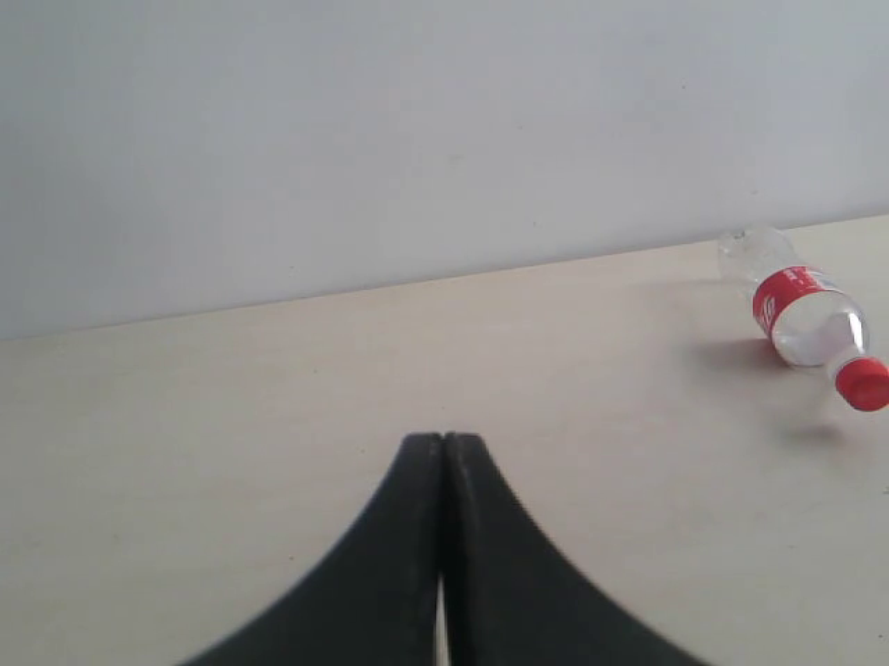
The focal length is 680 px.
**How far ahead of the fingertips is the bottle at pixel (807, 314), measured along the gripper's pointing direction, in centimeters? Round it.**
35

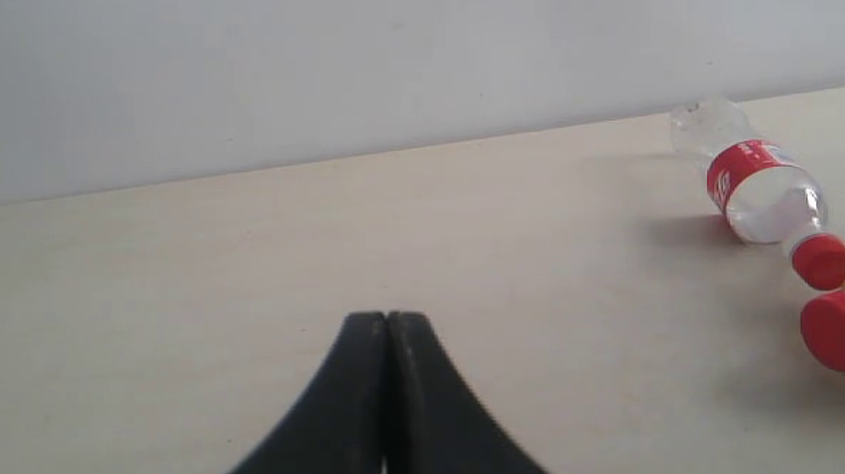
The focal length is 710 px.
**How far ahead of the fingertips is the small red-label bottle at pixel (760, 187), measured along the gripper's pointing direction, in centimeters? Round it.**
35

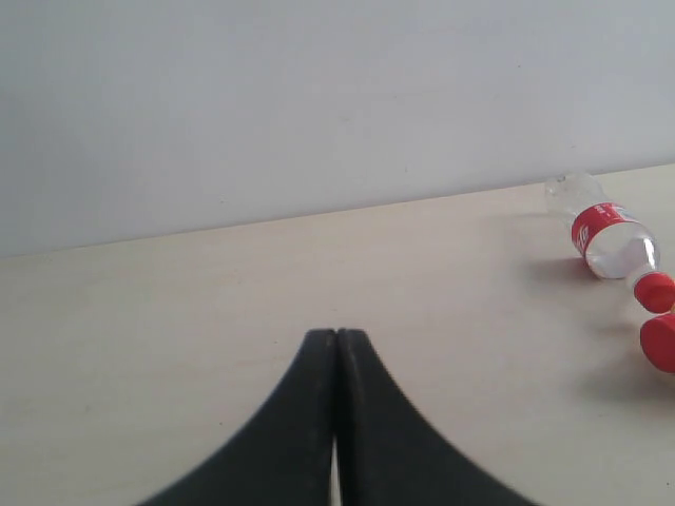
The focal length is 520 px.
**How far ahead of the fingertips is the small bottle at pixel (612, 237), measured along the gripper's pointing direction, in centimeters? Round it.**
35

